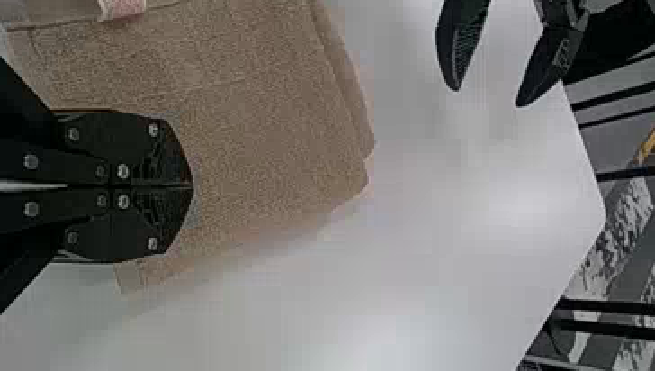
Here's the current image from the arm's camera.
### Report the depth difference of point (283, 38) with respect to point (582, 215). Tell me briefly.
Approximately -32.5 cm.

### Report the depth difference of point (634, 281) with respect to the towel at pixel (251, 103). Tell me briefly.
Approximately 265.8 cm.

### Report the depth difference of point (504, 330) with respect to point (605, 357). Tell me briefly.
Approximately -199.1 cm.

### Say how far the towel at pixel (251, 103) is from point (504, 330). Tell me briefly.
37.8 cm

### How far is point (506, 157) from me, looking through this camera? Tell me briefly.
50.6 cm.

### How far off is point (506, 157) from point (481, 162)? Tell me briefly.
They're about 6.1 cm apart.

